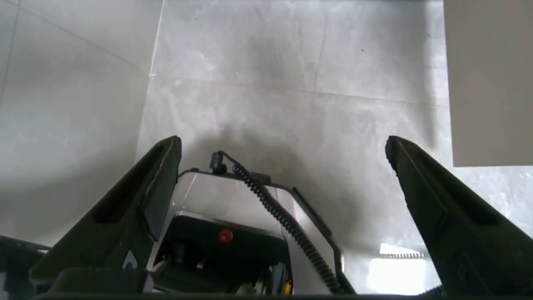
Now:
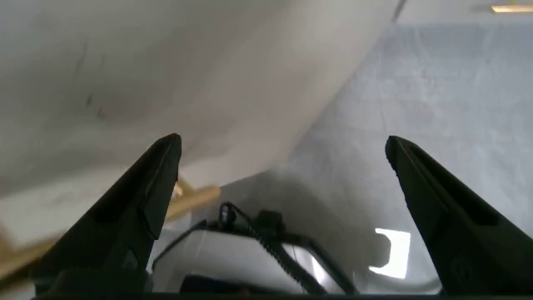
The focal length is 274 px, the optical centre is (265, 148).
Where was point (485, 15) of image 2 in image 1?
out of view
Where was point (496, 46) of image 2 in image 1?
out of view
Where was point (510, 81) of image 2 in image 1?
out of view
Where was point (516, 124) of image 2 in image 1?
out of view
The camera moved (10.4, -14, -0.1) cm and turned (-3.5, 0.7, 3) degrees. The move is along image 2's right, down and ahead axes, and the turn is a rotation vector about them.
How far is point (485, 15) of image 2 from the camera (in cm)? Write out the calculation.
Match in image 1: out of view, so can't triangulate
Depth ≈ 53.4 cm
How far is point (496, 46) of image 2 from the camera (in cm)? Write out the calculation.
Match in image 1: out of view, so can't triangulate
Depth ≈ 64.5 cm
